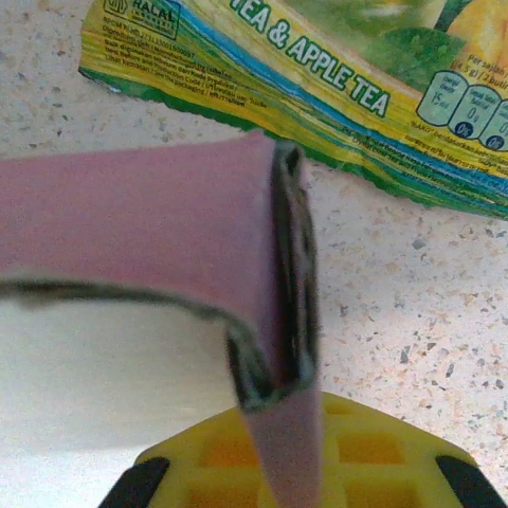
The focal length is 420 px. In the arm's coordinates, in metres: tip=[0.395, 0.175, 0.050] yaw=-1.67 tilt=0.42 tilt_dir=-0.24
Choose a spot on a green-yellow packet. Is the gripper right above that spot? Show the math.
Green-yellow packet: at (445, 101)
Spot straight below the gripper: (292, 361)
Offset right in the image ≈ 0.036 m
Offset up in the image ≈ 0.072 m
Image right, in the arm's axes = (cos(yaw), sin(yaw)) = (cos(-1.67), sin(-1.67)) = (-0.099, -0.995)
Image up, in the arm's axes = (-sin(yaw), cos(yaw)) = (0.995, -0.099)
Move = offset right · image right + offset up · image up = 0.036 · (-0.099, -0.995) + 0.072 · (0.995, -0.099) = (0.068, -0.043) m
Goal = tip + move = (0.395, 0.175) + (0.068, -0.043) = (0.463, 0.132) m
Length of the move = √(0.068² + (-0.043)²) = 0.080 m
Lined up (within 0.02 m)? 0.080 ≥ 0.02, so no
